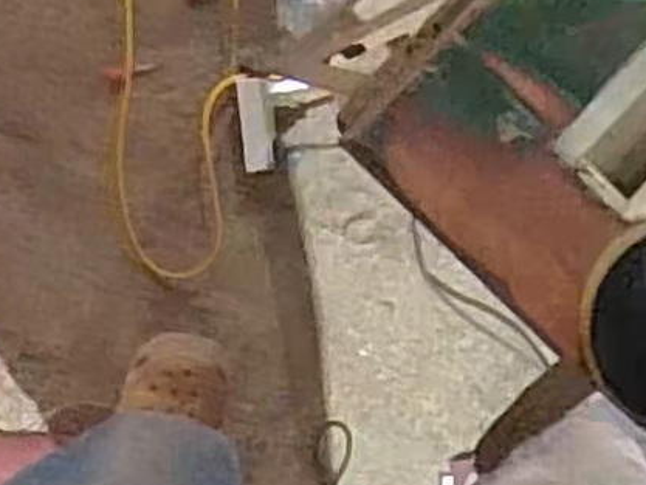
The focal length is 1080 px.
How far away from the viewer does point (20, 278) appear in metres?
1.21

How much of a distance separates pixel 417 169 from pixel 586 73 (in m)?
0.08

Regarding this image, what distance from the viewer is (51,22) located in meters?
1.18

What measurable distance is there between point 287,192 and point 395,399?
270 mm

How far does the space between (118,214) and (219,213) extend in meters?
0.11

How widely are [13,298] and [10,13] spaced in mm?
321

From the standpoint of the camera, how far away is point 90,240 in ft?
3.95

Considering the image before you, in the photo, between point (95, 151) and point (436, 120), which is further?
point (95, 151)

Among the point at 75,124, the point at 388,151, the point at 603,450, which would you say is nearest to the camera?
the point at 603,450

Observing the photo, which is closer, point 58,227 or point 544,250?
point 544,250

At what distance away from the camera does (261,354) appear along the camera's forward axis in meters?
1.22

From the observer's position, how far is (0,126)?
119.2 centimetres

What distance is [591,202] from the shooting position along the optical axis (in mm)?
462

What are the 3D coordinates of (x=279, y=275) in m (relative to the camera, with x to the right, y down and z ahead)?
(-0.049, 0.037, 1.218)

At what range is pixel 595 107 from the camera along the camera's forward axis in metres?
0.47

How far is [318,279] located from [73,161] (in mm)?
308

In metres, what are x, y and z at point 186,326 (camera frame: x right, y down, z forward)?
(-0.152, 0.093, 1.196)

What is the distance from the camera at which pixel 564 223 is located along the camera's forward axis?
0.46 metres

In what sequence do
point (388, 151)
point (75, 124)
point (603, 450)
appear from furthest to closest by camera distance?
point (75, 124)
point (388, 151)
point (603, 450)

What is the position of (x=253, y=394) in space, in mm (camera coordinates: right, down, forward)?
(-79, 172, 1220)

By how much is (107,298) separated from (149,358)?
85mm

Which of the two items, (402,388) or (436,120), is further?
(402,388)

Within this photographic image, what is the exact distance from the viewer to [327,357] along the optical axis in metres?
1.24
